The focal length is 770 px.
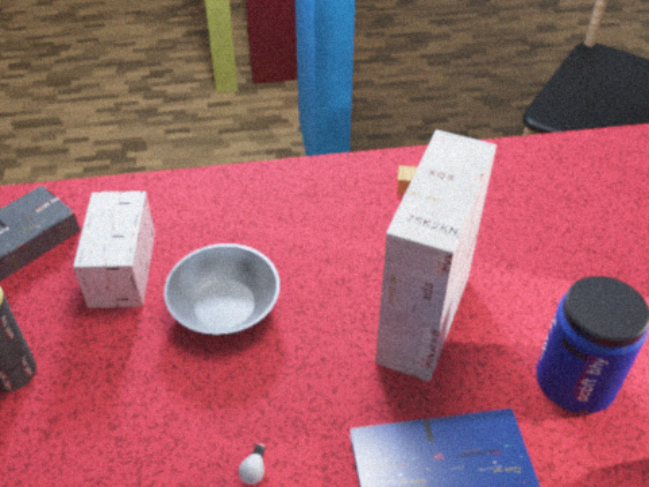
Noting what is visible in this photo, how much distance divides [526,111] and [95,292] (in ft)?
4.307

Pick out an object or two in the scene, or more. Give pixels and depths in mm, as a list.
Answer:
- box (115, 250): 867 mm
- bowl (221, 289): 921 mm
- bulb (252, 466): 748 mm

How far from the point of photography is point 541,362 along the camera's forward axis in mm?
818

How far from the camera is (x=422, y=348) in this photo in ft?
2.634

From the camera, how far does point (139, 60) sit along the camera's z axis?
9.294 feet

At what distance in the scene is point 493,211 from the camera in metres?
1.017

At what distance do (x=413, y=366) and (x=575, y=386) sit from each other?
0.537 feet

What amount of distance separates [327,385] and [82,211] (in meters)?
0.419

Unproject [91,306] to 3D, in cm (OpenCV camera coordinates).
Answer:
(-27.6, 7.5, 90.5)

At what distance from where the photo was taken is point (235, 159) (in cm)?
245.6

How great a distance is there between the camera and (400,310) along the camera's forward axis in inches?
30.45

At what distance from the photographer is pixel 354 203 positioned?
1.027 metres

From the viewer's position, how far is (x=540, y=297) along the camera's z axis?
92.0cm

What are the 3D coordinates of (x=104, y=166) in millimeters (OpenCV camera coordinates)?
(-702, -245, 2434)

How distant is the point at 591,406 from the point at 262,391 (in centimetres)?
34.1
